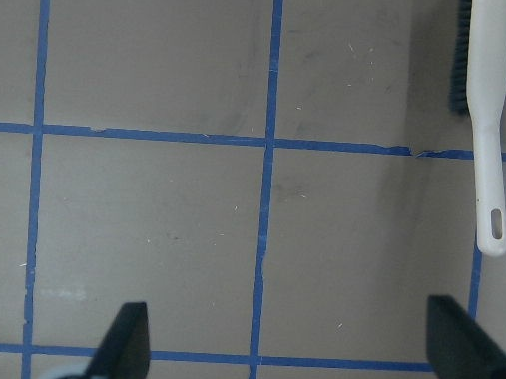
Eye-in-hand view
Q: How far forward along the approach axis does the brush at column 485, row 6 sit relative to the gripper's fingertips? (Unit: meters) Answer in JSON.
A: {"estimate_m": 0.302}
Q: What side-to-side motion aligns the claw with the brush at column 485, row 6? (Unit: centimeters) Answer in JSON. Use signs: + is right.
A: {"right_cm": 21.1}
